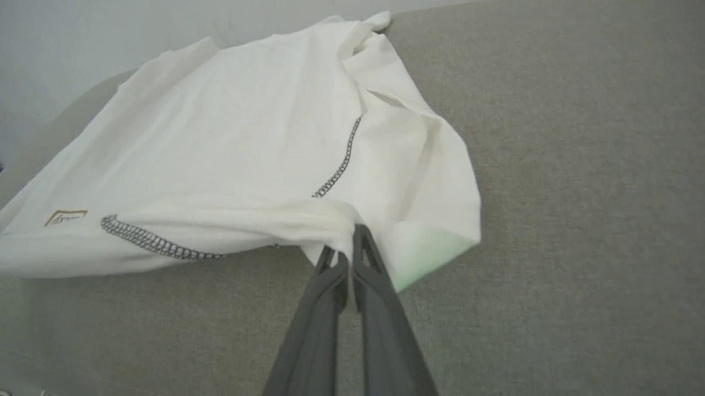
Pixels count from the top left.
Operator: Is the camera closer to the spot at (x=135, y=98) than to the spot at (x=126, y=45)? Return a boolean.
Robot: true
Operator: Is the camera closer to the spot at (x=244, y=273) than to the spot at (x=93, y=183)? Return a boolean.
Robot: true
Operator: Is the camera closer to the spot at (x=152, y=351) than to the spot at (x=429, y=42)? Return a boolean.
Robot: true
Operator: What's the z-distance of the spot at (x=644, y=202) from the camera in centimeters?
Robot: Looks like 15.2 cm.
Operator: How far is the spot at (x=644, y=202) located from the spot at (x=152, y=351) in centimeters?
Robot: It's about 31.4 cm.
